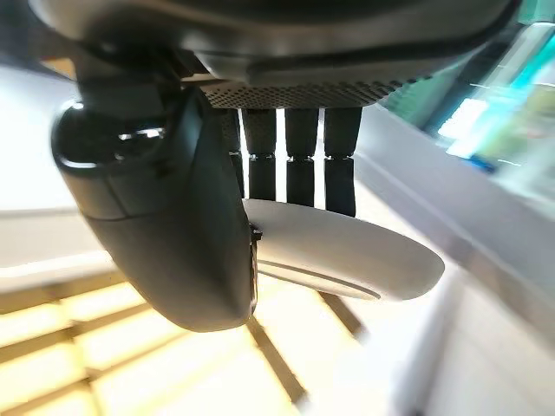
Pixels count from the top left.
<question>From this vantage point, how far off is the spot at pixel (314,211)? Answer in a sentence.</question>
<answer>From where the picture was taken, the spot at pixel (314,211) is about 4.0 inches away.</answer>
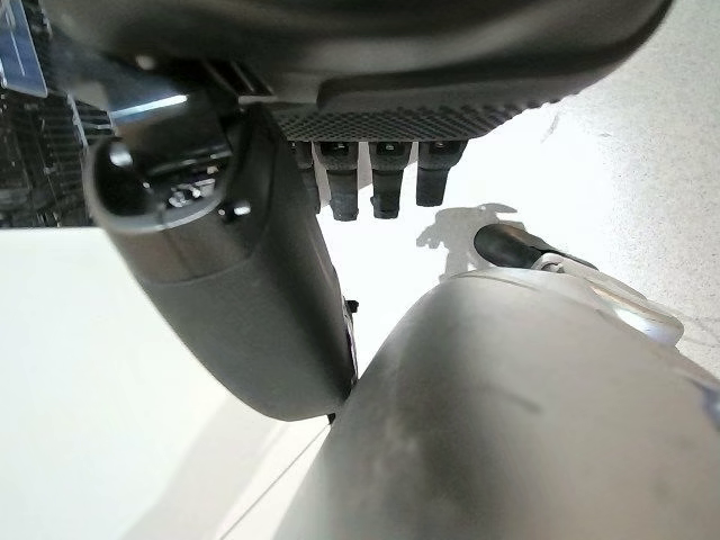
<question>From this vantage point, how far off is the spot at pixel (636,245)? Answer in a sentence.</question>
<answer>From where the picture was taken, the spot at pixel (636,245) is about 22.2 inches away.</answer>
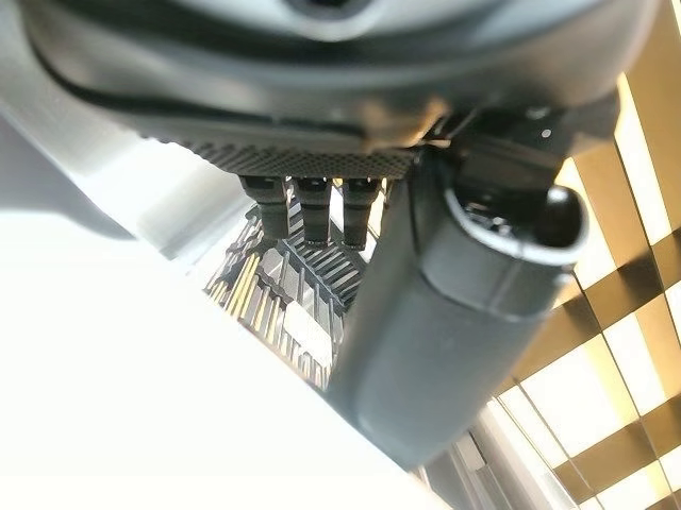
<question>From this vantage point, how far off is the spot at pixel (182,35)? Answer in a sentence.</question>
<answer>From where the picture was taken, the spot at pixel (182,35) is about 1.7 inches away.</answer>
